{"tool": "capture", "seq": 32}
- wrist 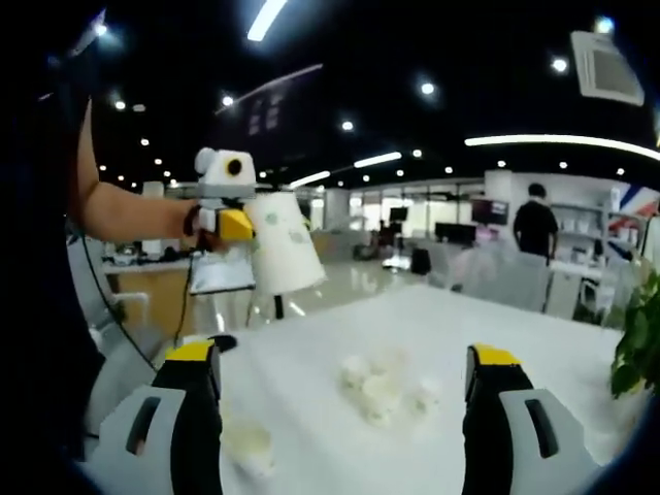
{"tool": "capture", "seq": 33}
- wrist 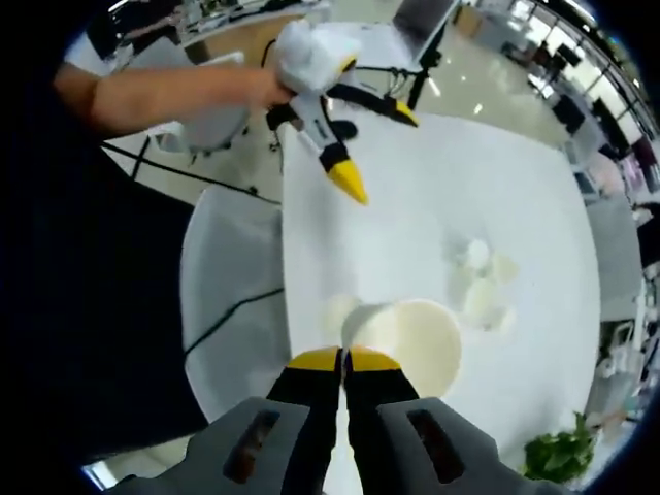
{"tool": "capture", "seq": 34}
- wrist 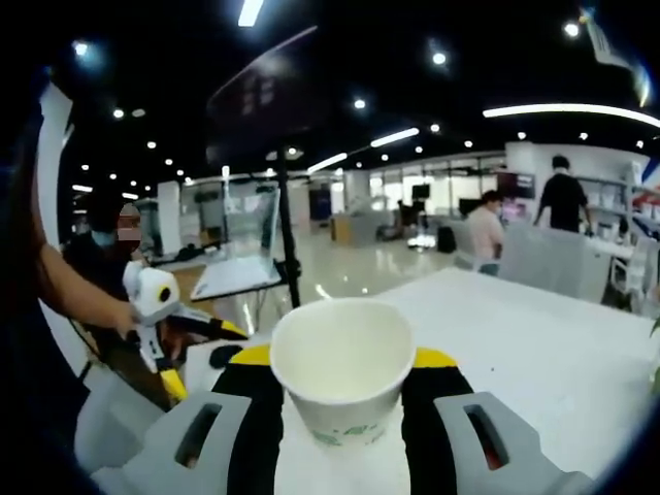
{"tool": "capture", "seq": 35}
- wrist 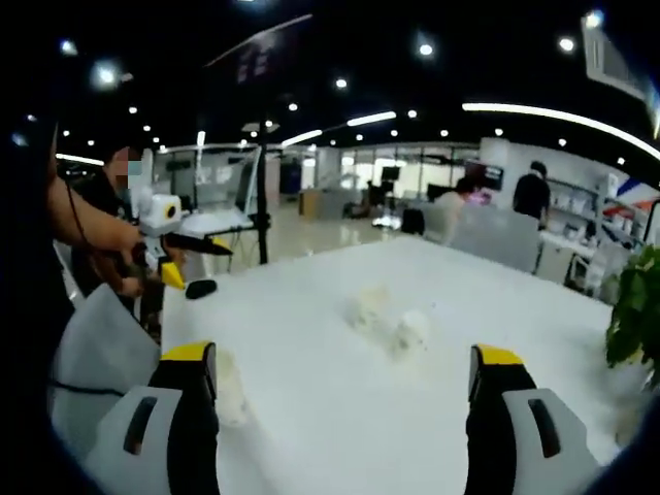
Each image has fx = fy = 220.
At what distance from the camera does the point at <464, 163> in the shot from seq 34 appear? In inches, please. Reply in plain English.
The z-distance from the camera to the point at <464, 163> in the shot from seq 34 is 187.4 in.
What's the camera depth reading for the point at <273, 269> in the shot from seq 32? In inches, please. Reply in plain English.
In camera coordinates, the point at <273, 269> in the shot from seq 32 has a depth of 6.8 in.
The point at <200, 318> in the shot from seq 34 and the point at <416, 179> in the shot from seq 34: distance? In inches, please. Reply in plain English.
The real-world distance between the point at <200, 318> in the shot from seq 34 and the point at <416, 179> in the shot from seq 34 is approximately 232.2 in.
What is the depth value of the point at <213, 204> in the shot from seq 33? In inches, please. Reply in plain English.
The point at <213, 204> in the shot from seq 33 sits 11.0 in from the camera.
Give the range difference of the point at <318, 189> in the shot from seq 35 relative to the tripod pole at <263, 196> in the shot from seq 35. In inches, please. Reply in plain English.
The front-to-back separation from the tripod pole at <263, 196> in the shot from seq 35 back to the point at <318, 189> in the shot from seq 35 is 191.0 in.
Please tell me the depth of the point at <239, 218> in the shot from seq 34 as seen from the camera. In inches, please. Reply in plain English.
Seen from the camera, the point at <239, 218> in the shot from seq 34 lies at a depth of 231.6 in.
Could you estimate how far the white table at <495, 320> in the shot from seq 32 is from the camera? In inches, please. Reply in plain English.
The distance between the lens and the white table at <495, 320> in the shot from seq 32 is 26.9 in.
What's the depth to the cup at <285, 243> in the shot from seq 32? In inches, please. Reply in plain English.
The cup at <285, 243> in the shot from seq 32 sits 6.9 in from the camera.
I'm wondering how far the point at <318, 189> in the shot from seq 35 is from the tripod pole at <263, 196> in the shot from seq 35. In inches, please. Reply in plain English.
The direct distance between the tripod pole at <263, 196> in the shot from seq 35 and the point at <318, 189> in the shot from seq 35 works out to 199.4 in.
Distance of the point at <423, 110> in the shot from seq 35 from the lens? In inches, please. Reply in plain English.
Along the camera's viewing axis, the point at <423, 110> in the shot from seq 35 is 140.2 in out.
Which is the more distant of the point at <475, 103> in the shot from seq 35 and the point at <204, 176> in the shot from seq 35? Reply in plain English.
Checking the point at <475, 103> in the shot from seq 35 against the point at <204, 176> in the shot from seq 35, the farther from the camera turns out to be the point at <204, 176> in the shot from seq 35.
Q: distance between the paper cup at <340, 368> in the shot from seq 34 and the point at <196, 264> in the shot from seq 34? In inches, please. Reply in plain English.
The segment joining the paper cup at <340, 368> in the shot from seq 34 and the point at <196, 264> in the shot from seq 34 has a length of 73.3 in.
